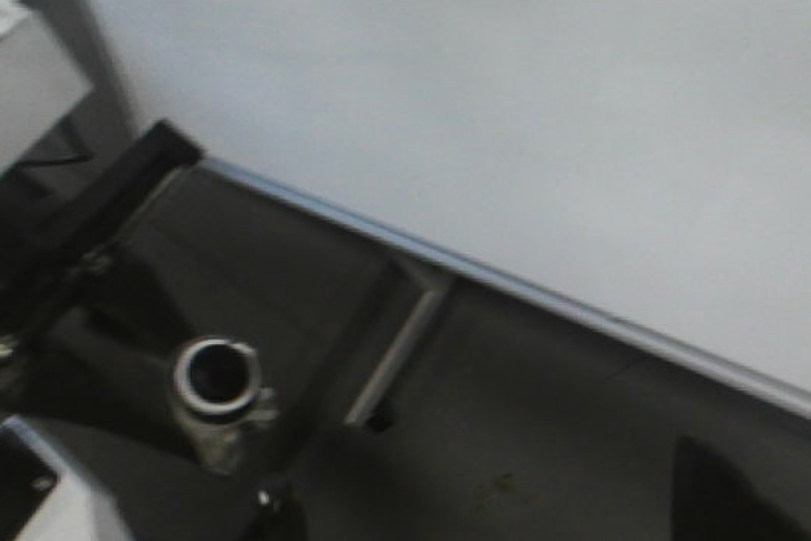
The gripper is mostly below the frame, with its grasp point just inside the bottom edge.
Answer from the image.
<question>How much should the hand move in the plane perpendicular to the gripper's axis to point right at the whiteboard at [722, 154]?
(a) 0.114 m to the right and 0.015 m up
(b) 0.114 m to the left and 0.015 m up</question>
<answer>(a) 0.114 m to the right and 0.015 m up</answer>
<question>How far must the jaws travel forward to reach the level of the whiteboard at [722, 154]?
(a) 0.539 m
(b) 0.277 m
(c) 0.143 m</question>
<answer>(b) 0.277 m</answer>
